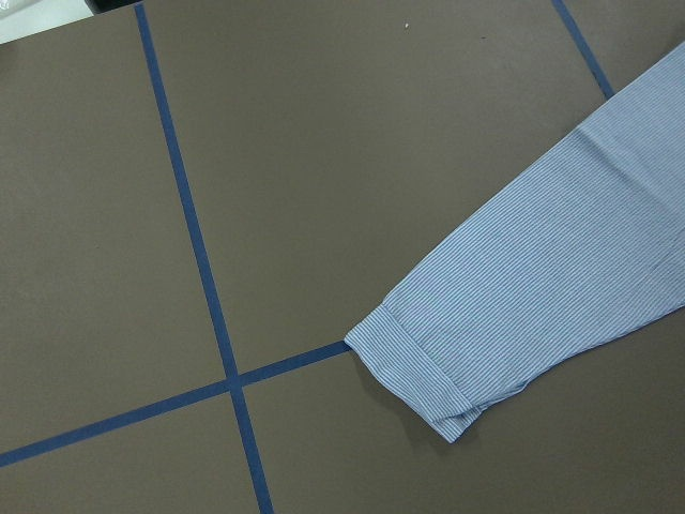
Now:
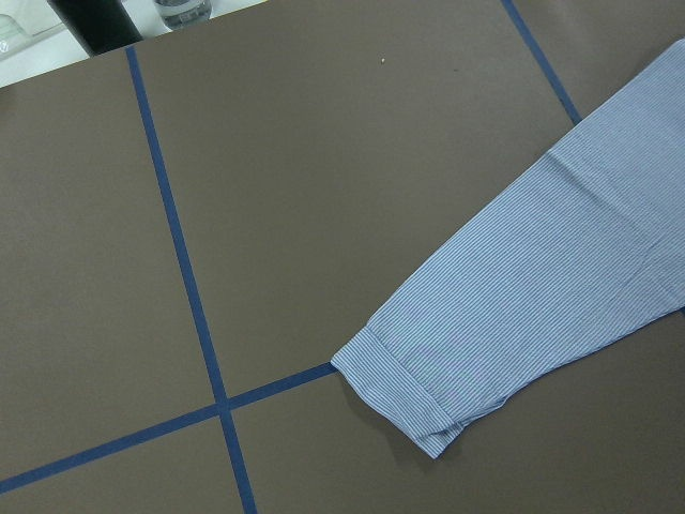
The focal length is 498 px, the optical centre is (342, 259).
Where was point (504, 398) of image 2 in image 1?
[525, 383]
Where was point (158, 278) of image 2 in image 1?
[167, 249]
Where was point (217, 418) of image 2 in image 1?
[228, 394]
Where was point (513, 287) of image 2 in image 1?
[537, 268]
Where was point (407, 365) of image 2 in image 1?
[424, 346]
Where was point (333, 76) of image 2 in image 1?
[353, 41]
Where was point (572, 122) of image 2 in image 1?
[604, 97]
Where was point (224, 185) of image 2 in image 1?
[236, 153]
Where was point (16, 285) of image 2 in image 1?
[18, 251]
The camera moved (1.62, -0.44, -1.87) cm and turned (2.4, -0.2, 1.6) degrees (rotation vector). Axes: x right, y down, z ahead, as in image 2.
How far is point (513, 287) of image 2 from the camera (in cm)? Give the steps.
Match in image 1: (537, 268)
Lens distortion: small
Corrected for the turn = (537, 268) rotated by (-2.4, 0.2, -1.6) degrees = (540, 283)
Parallax in x = 540 - 513 = 27 px
Pixels from centre = 540 - 342 = 198 px
Depth = (focal length * move right - pixels from centre * move ahead) / parallax = (498 * 1.62 - 198 * (-1.87)) / 27 = (806.76 - (-370.26)) / 27 = 1177.02 / 27 = 43.6 cm
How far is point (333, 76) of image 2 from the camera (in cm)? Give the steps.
Match in image 1: (353, 41)
Lens distortion: small
Corrected for the turn = (353, 41) rotated by (-2.4, 0.2, -1.6) degrees = (349, 65)
Parallax in x = 349 - 333 = 16 px
Pixels from centre = 349 - 342 = 7 px
Depth = (focal length * move right - pixels from centre * move ahead) / parallax = (498 * 1.62 - 7 * (-1.87)) / 16 = (806.76 - (-13.09)) / 16 = 819.85 / 16 = 51.2 cm
